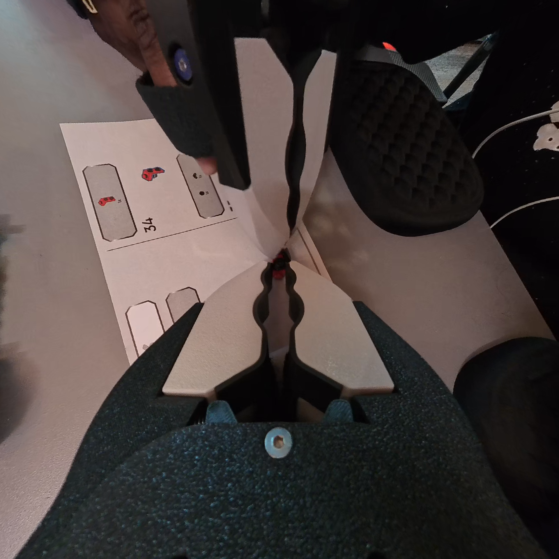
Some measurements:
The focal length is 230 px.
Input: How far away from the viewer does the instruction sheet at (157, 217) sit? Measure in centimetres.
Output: I'd estimate 15.0 cm.
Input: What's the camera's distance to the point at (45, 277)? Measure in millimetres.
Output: 126 mm, roughly.
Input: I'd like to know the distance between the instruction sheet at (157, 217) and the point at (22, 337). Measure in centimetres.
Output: About 9.0 cm, straight-line.
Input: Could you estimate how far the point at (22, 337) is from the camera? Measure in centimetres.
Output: Its depth is about 11.6 cm.
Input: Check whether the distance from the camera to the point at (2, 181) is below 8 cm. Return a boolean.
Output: False
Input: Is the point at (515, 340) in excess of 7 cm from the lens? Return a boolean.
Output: True
